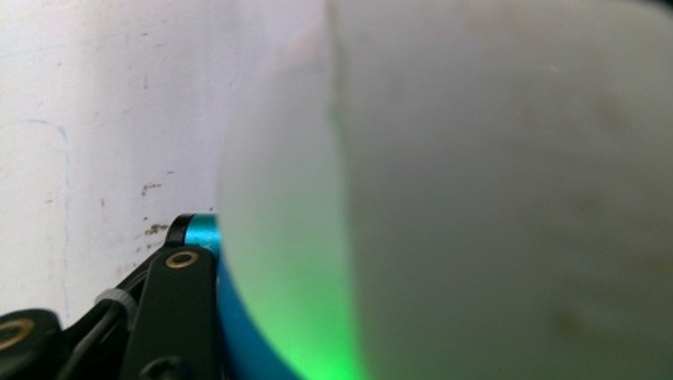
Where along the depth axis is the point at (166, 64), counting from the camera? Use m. 0.296 metres
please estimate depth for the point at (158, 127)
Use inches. 10.8 inches
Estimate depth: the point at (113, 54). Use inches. 11.8 inches
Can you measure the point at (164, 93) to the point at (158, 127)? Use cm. 3.3 centimetres
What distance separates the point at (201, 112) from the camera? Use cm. 27.9 centimetres
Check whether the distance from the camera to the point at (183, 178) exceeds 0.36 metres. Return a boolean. False
